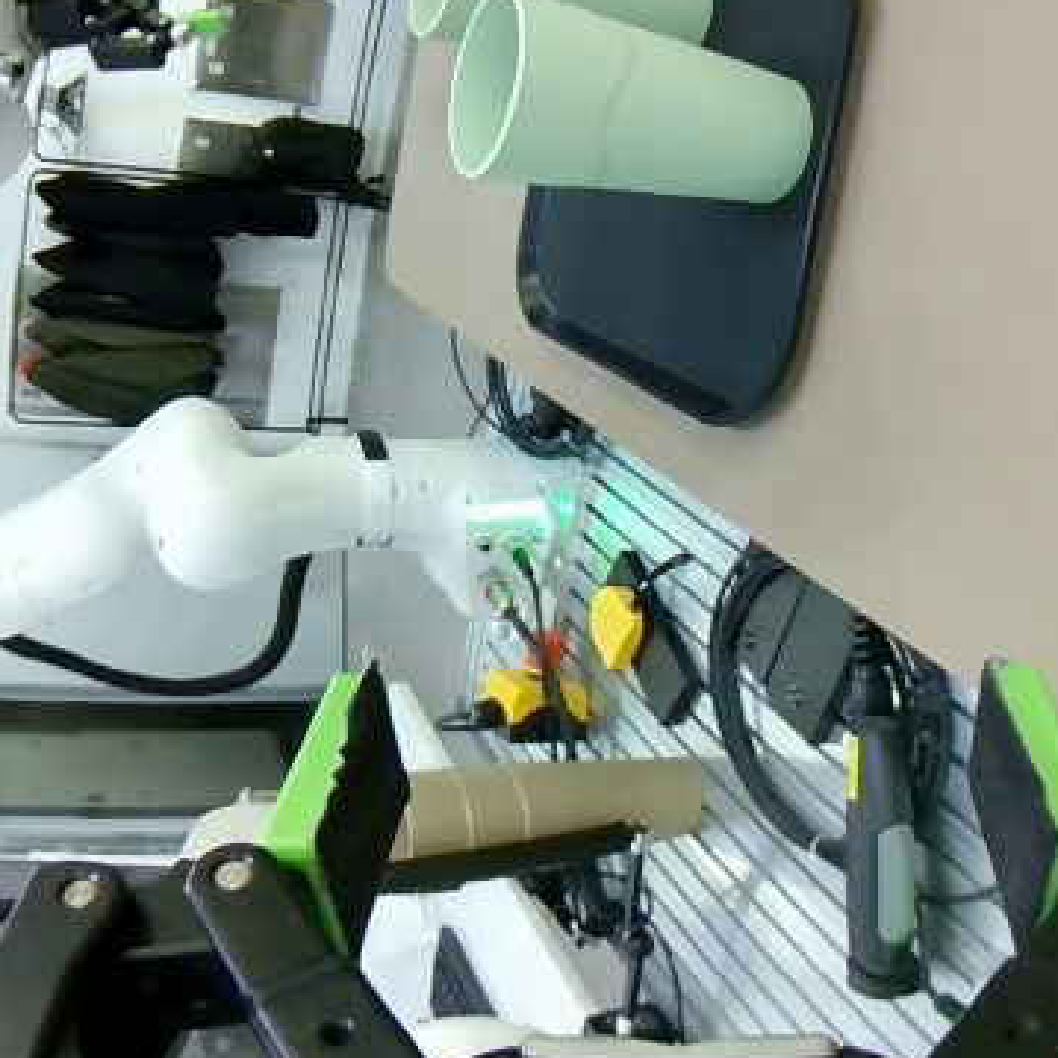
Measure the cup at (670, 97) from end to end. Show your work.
True size ≈ 17.3 cm
Opposite edges: (454, 79), (813, 110)
Size in pixels = √((813 - 454)² + (110 - 79)²) = 360 px
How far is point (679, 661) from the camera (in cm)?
84.0
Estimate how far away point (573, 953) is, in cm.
91.6
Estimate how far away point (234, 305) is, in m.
4.130
